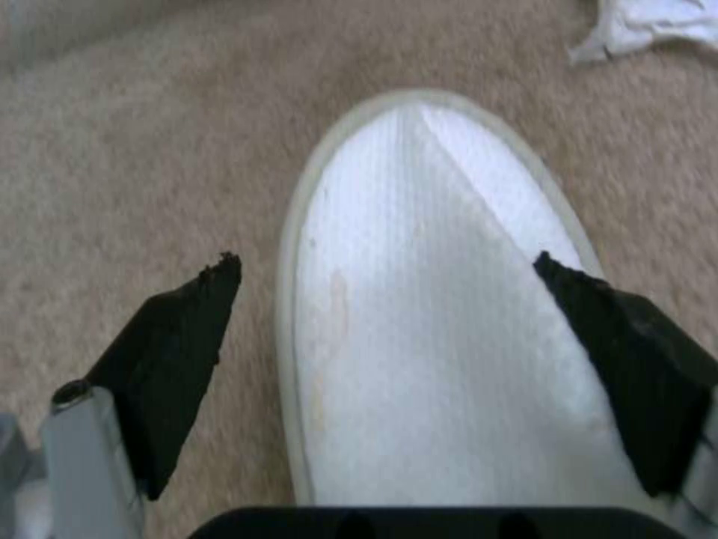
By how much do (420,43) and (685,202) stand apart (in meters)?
0.148

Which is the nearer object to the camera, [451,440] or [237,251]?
[451,440]

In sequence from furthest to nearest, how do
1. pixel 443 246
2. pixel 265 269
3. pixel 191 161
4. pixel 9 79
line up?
1. pixel 9 79
2. pixel 191 161
3. pixel 265 269
4. pixel 443 246

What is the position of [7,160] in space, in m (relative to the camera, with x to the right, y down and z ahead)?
(-0.216, -0.050, 0.222)

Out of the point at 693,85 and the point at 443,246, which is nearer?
the point at 443,246

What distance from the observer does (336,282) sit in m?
0.126

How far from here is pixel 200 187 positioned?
19.4 cm

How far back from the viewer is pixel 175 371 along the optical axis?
0.270ft

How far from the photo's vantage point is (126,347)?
76 millimetres

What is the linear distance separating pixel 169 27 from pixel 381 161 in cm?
22.3

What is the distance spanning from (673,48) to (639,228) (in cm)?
10.0

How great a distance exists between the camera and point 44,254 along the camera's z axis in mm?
185

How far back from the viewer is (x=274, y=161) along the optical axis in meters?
0.195

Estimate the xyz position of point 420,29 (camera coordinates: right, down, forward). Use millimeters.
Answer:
(38, -113, 228)

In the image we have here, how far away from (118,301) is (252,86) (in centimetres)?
12.1

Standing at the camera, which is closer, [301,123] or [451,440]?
[451,440]

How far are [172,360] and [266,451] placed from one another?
2.43 inches

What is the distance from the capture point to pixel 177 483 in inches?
5.14

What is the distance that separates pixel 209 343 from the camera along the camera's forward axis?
99mm

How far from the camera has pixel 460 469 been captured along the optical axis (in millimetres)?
98

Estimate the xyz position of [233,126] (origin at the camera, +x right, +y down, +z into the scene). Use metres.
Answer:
(-0.074, -0.062, 0.211)

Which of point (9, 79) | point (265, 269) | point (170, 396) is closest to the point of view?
point (170, 396)

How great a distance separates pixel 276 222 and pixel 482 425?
0.388 feet
